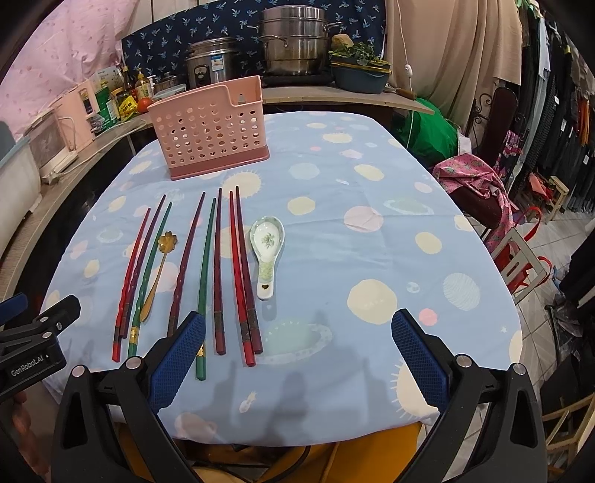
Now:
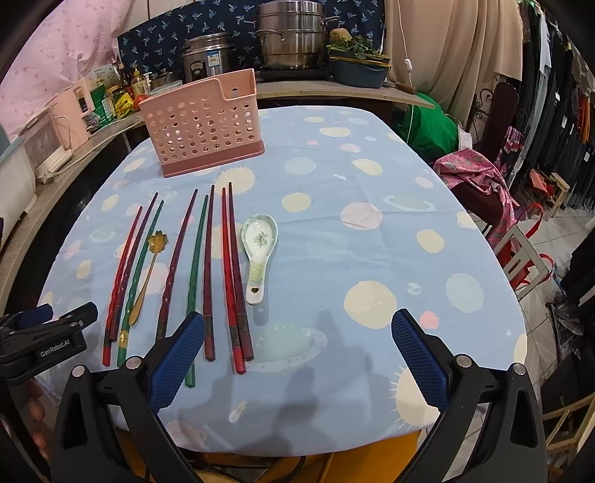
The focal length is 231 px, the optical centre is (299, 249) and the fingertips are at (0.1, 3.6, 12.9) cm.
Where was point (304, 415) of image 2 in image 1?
[311, 405]
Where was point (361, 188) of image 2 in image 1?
[363, 193]
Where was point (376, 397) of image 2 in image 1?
[379, 389]
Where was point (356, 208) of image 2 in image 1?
[358, 212]
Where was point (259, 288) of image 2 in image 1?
[269, 284]
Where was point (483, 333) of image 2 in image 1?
[480, 330]
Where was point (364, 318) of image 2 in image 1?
[367, 314]
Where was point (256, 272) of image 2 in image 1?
[265, 270]
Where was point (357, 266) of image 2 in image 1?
[360, 266]
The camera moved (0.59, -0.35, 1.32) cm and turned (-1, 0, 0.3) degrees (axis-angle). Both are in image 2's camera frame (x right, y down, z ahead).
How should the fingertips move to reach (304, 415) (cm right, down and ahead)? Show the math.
Same point in image 1: (311, 405)
Lens distortion: too large to triangulate
Depth by eye: about 13.5 cm
Right of the camera: about 0.4 cm
Down from the camera: about 11.9 cm
Offset = (right, down, depth) - fingertips = (0.4, 11.9, 13.5) - (0.1, 3.6, 12.9) = (0.3, 8.3, 0.6) cm
Between the fingers? no
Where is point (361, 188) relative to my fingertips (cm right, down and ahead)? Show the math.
Same point in image 1: (363, 193)
Lens distortion: small
Corrected for the turn = (363, 193) rotated by (1, 0, -0.3) degrees = (363, 188)
Shift in x = 363 - 361 = 2 px, too small to triangulate
Depth by eye: about 28.8 cm
Right of the camera: about 8.2 cm
Down from the camera: about -8.0 cm
Offset = (right, down, depth) - fingertips = (8.2, -8.0, 28.8) - (0.1, 3.6, 12.9) = (8.1, -11.6, 15.9) cm
Between the fingers? no
